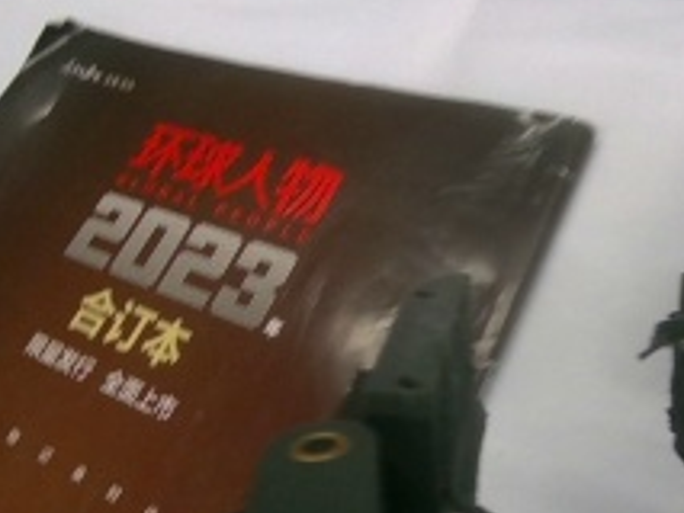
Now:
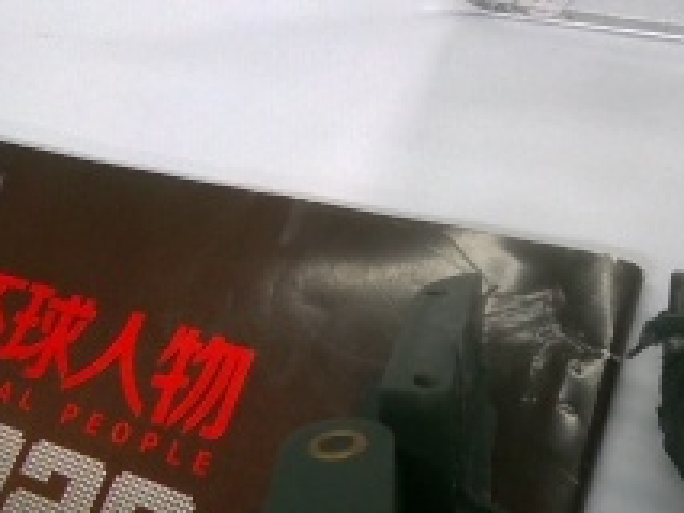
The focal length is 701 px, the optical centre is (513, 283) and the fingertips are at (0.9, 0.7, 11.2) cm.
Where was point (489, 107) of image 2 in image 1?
[506, 39]
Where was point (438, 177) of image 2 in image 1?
[470, 80]
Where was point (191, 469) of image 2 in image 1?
[297, 240]
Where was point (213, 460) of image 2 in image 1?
[311, 235]
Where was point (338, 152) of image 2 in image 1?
[406, 65]
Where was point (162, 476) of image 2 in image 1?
[278, 243]
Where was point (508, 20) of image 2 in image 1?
out of view
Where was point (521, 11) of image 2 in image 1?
out of view
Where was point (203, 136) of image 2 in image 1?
[317, 54]
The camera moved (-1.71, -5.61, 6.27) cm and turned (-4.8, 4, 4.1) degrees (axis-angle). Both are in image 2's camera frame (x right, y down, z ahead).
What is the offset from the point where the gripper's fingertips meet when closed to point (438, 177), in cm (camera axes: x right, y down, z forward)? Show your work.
In image 1: (470, 80)
Lens distortion: small
With the camera's turn undone = (470, 80) rotated by (4.8, -4, -4.1) degrees = (402, 18)
Shift in y = 18 − 177 = -159 px
Pixels from centre = 18 − 283 = -265 px
Depth = (focal length × move down − pixels from centre × move ahead) ÷ shift = (701 × (-5.61) − (-265) × 6.27) ÷ (-159) = (-3932.61 − (-1661.55)) ÷ (-159) = -2271.06 ÷ (-159) = 14.3 cm
Right of the camera = (x − centre x) × depth ÷ focal length = (438 − 513) × 14.3 ÷ 701 = -1.5 cm
Down from the camera = (y − centre y) × depth ÷ focal length = (177 − 283) × 14.3 ÷ 701 = -2.2 cm
Offset = (right, down, depth) − fingertips = (-1.5, -2.2, 14.3) − (0.9, 0.7, 11.2) = (-2.4, -2.9, 3.1) cm
Would the fingertips close on that exact spot? no
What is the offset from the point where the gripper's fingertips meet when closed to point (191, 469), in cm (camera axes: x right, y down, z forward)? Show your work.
In image 1: (297, 240)
Lens distortion: small
With the camera's turn undone = (297, 240) rotated by (4.8, -4, -4.1) degrees = (235, 197)
Shift in y = 197 − 469 = -272 px
Pixels from centre = 197 − 283 = -86 px
Depth = (focal length × move down − pixels from centre × move ahead) ÷ shift = (701 × (-5.61) − (-86) × 6.27) ÷ (-272) = (-3932.61 − (-539.22)) ÷ (-272) = -3393.39 ÷ (-272) = 12.5 cm
Right of the camera = (x − centre x) × depth ÷ focal length = (191 − 513) × 12.5 ÷ 701 = -5.7 cm
Down from the camera = (y − centre y) × depth ÷ focal length = (469 − 283) × 12.5 ÷ 701 = 3.3 cm
Offset = (right, down, depth) − fingertips = (-5.7, 3.3, 12.5) − (0.9, 0.7, 11.2) = (-6.6, 2.6, 1.3) cm
Would the fingertips close on that exact spot? no
